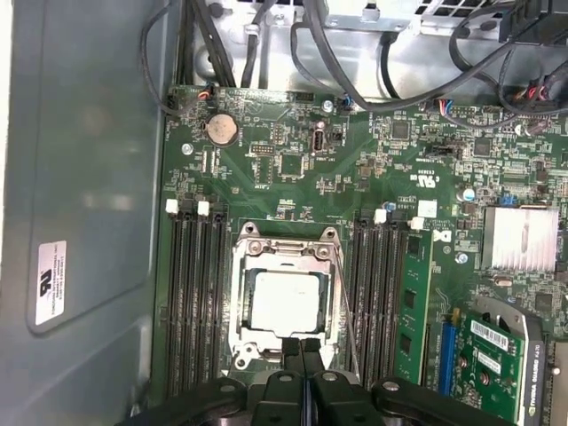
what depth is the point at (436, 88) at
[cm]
Approximately 23.3 cm
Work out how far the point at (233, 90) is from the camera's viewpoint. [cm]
Approximately 24.2 cm
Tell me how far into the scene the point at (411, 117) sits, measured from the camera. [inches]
Approximately 9.6 in
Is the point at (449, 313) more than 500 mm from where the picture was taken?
No
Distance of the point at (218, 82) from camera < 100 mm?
No
